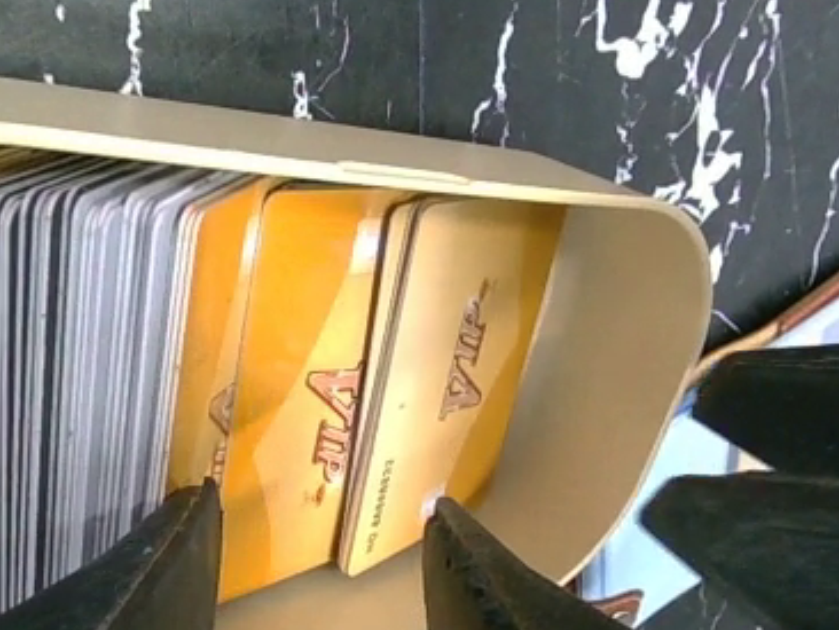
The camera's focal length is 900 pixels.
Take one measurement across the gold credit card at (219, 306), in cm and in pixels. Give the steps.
Physical size ≈ 4.8 cm
Endpoints: (186, 485), (241, 188)
Size in the image = √((241 − 186)² + (485 − 188)²) = 302 px
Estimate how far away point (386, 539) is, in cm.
20.4
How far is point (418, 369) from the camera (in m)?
0.185
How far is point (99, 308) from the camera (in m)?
0.117
